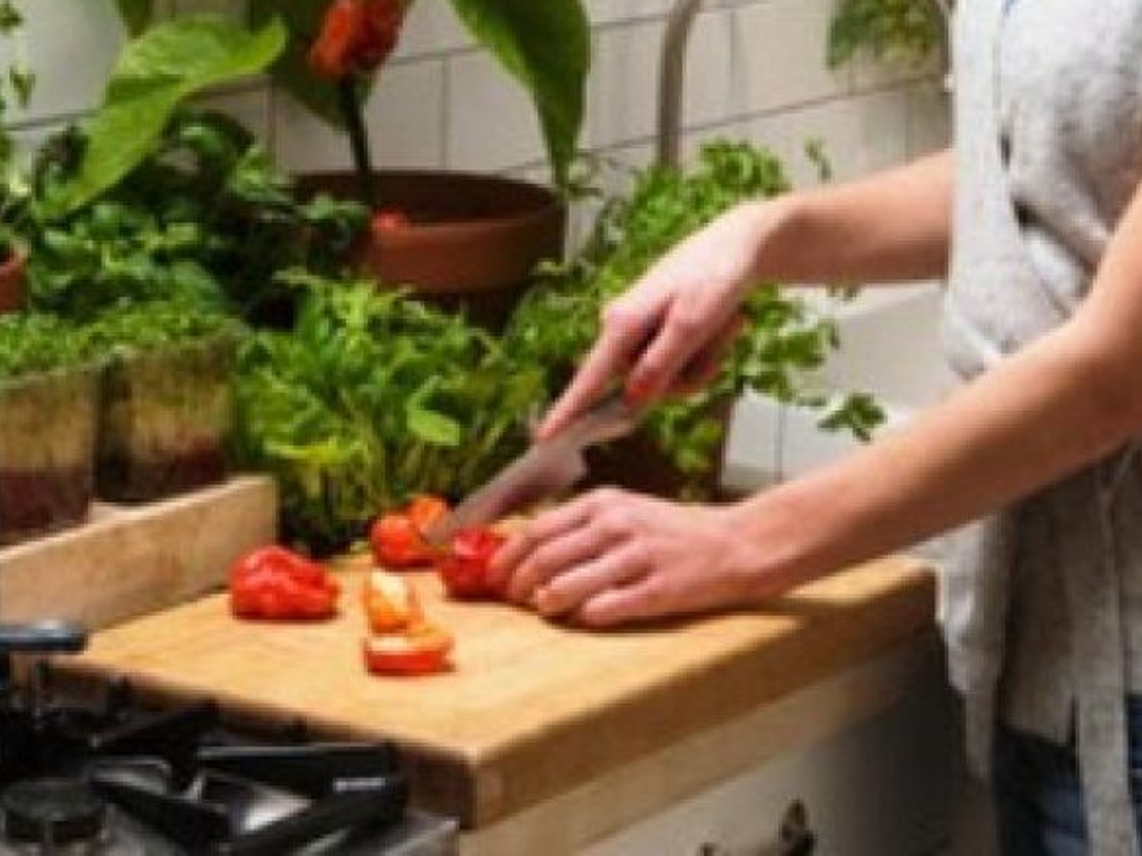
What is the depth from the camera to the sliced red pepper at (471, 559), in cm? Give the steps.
Edges: (477, 529), (477, 601)
True size across the view ≈ 4.4 cm
Size in pixels = 601 - 529 = 72 px
Focal length ≈ 3530 px
Distance = focal length · true size / size in pixels = 3530 · 4.4 / 72 = 215.7 cm
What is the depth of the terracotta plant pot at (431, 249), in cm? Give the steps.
Edges: (296, 180), (559, 253)
True size across the view ≈ 18.7 cm
Size in pixels = √((559 - 296)² + (253 - 180)²) = 273 px
Distance = focal length · true size / size in pixels = 3530 · 18.7 / 273 = 241.8 cm
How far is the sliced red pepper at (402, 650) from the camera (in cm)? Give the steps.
Edges: (362, 656), (453, 646)
True size across the view ≈ 5.2 cm
Size in pixels = √((453 - 362)² + (656 - 646)²) = 92 px
Distance = focal length · true size / size in pixels = 3530 · 5.2 / 92 = 199.5 cm
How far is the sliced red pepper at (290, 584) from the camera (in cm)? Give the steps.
Edges: (228, 585), (340, 585)
True size across the view ≈ 6.7 cm
Size in pixels = 340 - 228 = 112 px
Distance = focal length · true size / size in pixels = 3530 · 6.7 / 112 = 211.2 cm
